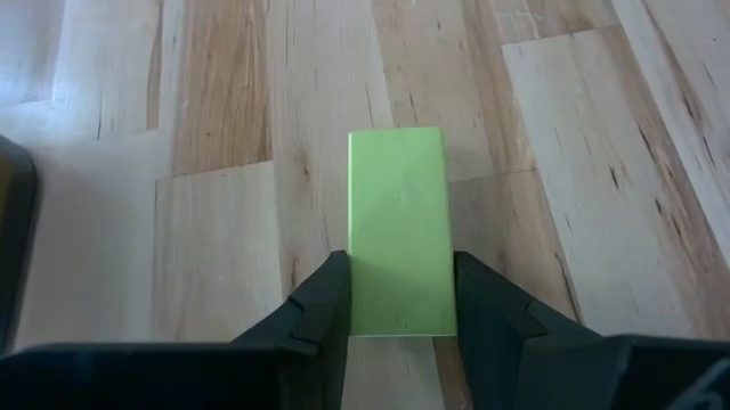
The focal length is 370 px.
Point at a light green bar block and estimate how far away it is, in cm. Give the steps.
Location: (402, 263)
Edges: (397, 129), (404, 335)
Span in the image = √((404 - 397)² + (335 - 129)²) = 206 px
Real span ≈ 5.5 cm
Distance from the camera = focal length · real span / span in the image = 370 · 5.5 / 206 = 9.9 cm
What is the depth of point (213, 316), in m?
0.114
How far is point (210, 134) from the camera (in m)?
0.133
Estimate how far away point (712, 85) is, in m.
0.119
